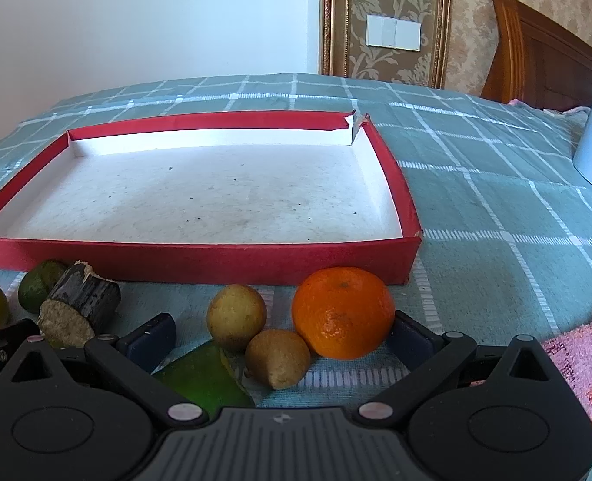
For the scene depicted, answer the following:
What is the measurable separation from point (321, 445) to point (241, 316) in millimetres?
89

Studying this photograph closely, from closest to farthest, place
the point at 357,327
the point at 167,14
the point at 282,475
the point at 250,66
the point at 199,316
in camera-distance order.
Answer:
the point at 282,475, the point at 357,327, the point at 199,316, the point at 167,14, the point at 250,66

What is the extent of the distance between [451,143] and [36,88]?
1.011m

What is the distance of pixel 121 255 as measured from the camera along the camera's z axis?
0.150 m

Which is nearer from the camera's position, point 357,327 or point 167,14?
point 357,327

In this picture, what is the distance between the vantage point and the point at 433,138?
0.353m

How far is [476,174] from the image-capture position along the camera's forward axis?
289 millimetres

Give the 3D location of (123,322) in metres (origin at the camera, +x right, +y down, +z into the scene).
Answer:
(-0.089, 0.043, 0.149)

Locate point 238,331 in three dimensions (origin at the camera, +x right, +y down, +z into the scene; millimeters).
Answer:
(-24, 38, 131)

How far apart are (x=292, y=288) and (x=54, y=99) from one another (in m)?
0.941

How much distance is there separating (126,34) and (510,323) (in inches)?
37.21

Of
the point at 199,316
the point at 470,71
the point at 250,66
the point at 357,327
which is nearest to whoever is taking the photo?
the point at 357,327

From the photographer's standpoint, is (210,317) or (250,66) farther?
(250,66)

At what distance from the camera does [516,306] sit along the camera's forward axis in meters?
0.163

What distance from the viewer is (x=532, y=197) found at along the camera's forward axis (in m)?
0.265

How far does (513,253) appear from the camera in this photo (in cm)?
19.9

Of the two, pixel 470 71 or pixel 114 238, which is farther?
pixel 470 71

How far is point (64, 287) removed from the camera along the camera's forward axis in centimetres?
12.3

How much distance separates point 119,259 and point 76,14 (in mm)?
866

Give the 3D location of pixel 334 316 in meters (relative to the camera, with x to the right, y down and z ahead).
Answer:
(0.015, 0.030, 0.126)

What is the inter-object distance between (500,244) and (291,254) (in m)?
0.164

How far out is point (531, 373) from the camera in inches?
2.63

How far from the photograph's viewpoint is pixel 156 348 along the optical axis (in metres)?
0.108
